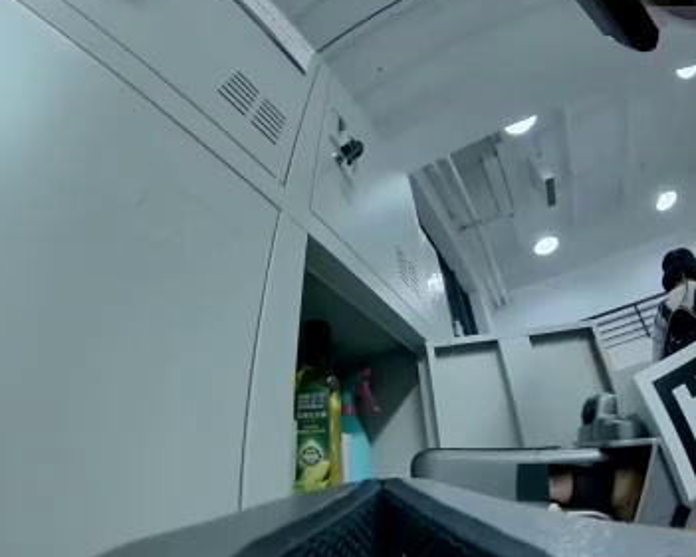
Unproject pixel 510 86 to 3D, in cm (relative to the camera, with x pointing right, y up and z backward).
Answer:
(83.5, 107.1, -138.8)

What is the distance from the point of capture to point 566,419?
0.974 feet

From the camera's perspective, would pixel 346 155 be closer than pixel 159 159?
No

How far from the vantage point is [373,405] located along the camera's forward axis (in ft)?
1.292

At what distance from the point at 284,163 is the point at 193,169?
10.6 centimetres

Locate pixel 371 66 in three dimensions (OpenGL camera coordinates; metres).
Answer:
(0.109, 1.159, -1.505)

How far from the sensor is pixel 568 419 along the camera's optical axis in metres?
0.296

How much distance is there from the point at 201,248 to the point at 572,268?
6099 millimetres

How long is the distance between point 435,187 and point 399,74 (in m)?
2.791

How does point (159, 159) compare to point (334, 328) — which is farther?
point (334, 328)

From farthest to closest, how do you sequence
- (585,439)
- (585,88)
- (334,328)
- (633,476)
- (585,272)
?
(585,272)
(585,88)
(334,328)
(585,439)
(633,476)

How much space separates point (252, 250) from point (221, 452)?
0.391 feet

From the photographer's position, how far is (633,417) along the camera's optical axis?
106 millimetres

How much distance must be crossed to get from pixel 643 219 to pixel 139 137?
20.932 ft

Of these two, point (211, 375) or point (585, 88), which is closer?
point (211, 375)

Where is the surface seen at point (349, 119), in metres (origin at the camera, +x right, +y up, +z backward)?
(0.001, 0.279, -0.510)

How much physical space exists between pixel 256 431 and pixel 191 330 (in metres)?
0.058

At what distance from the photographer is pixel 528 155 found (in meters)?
3.847

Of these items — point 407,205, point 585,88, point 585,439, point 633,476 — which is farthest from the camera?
point 585,88

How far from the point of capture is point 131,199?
0.130 m

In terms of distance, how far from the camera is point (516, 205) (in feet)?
14.138

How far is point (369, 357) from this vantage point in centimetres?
43.7

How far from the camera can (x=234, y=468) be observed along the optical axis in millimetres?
114
